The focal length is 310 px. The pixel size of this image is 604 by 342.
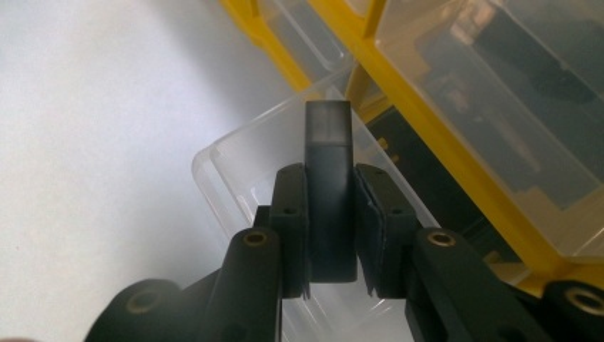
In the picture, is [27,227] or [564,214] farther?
[27,227]

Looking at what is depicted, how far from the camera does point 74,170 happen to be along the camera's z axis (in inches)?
9.54

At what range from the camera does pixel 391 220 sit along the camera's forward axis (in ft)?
0.23

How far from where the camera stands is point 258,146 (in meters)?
0.14

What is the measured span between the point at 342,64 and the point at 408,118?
4.4 centimetres

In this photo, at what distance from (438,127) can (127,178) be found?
0.736 ft

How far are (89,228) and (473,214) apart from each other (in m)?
0.28

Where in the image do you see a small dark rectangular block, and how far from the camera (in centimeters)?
[328, 164], 9.8 centimeters

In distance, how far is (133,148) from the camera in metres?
0.25

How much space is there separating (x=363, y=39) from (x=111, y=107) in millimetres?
223

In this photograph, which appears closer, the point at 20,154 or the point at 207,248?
the point at 207,248

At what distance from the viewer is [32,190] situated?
0.24 metres

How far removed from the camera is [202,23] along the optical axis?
0.928 ft

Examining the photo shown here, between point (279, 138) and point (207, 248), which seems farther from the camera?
point (207, 248)

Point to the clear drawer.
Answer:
(235, 171)

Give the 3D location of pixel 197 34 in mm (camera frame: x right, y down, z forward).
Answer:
(-94, -123, 279)

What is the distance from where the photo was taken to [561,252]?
0.10 m

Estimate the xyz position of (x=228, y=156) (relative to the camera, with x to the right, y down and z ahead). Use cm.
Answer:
(-3.3, -0.6, 13.9)

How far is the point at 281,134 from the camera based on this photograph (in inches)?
5.77
